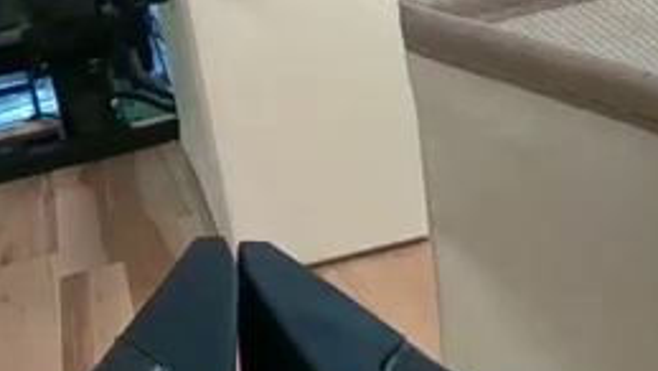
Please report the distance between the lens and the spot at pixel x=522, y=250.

19.3 centimeters

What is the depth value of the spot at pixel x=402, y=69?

48.6 centimeters

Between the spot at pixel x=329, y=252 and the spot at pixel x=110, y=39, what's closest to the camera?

The spot at pixel x=329, y=252

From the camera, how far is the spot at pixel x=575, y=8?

20.5 centimeters

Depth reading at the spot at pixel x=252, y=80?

45.6 centimeters

